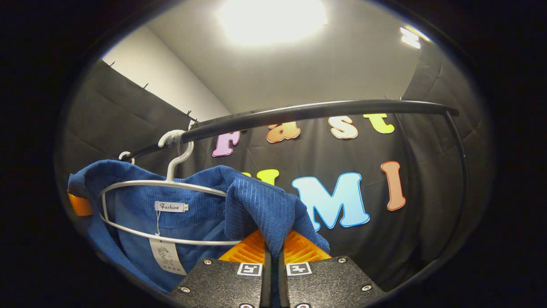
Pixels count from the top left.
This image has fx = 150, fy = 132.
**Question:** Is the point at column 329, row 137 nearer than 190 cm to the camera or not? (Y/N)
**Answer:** Y

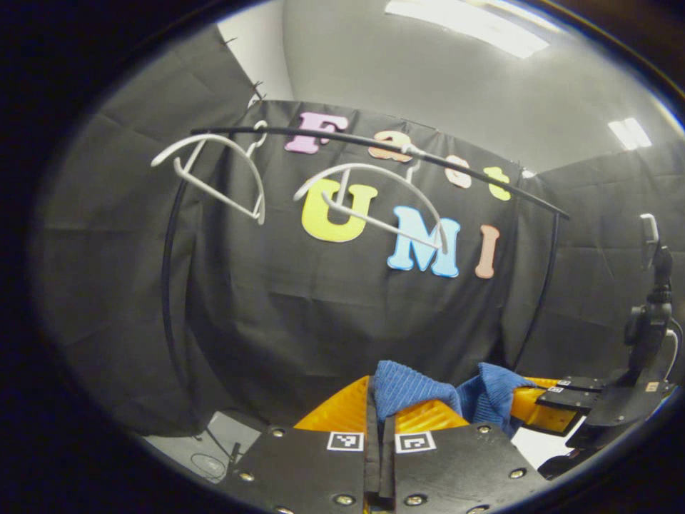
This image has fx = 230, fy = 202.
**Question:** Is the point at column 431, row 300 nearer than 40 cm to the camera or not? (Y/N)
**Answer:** N

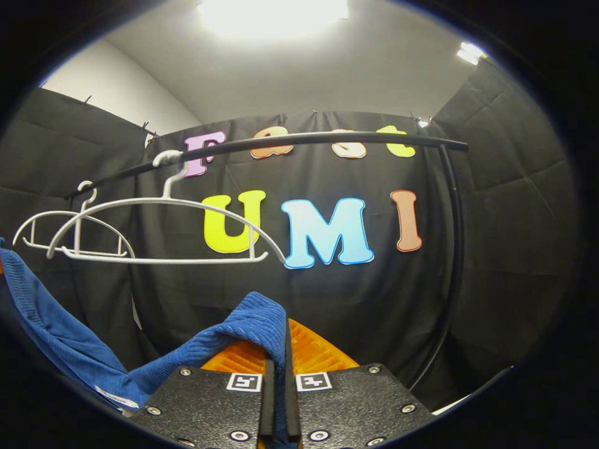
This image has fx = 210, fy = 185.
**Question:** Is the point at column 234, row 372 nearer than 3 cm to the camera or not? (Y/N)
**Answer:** N

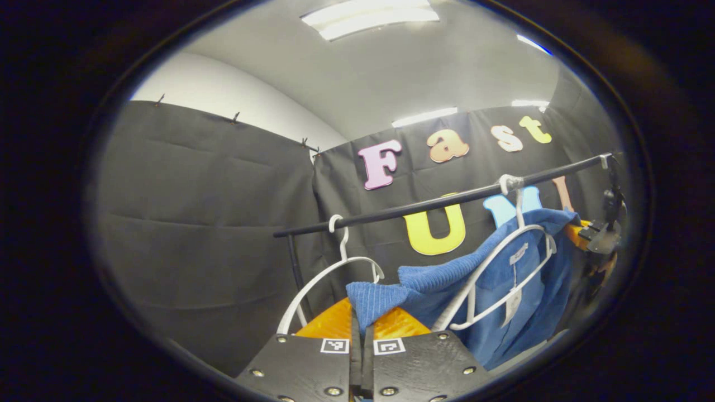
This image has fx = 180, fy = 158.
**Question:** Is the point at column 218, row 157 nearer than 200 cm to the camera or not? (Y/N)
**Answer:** Y

